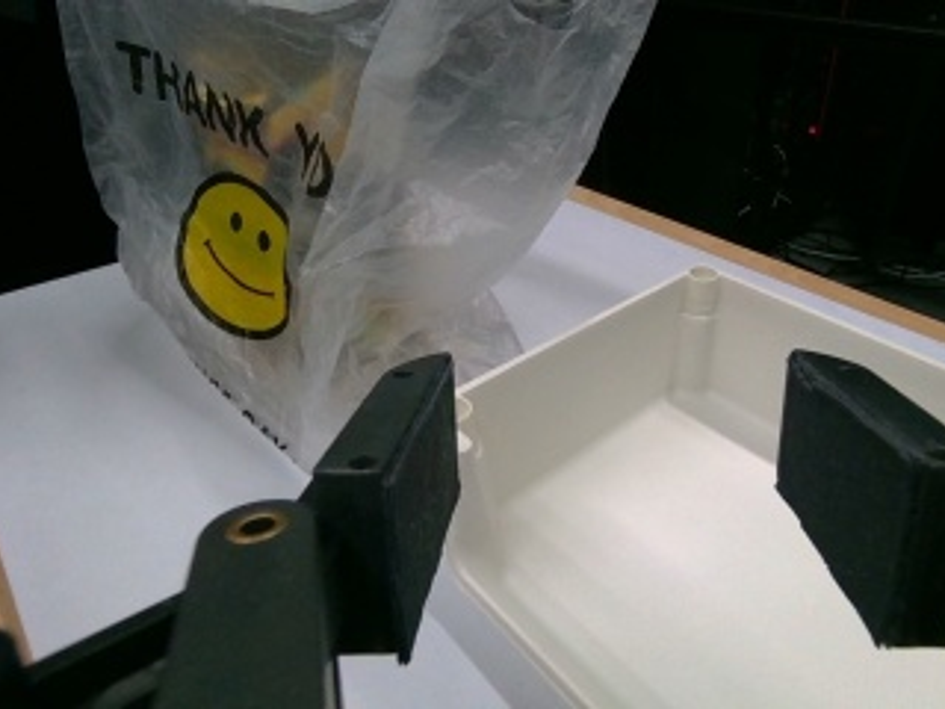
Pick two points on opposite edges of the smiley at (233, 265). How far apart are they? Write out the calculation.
True size ~ 8.9 cm
Opposite edges: (233, 175), (233, 332)
Apparent size = 332 - 175 = 157 px
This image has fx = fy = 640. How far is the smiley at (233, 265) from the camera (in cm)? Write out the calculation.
Depth = focal length * true size / apparent size = 640 * 8.9 / 157 = 36.3 cm
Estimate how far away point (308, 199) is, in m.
0.322
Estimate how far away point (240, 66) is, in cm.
31.5
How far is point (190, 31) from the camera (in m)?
0.323
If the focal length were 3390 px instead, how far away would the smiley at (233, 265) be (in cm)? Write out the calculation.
Depth = focal length * true size / apparent size = 3390 * 8.9 / 157 = 192.2 cm
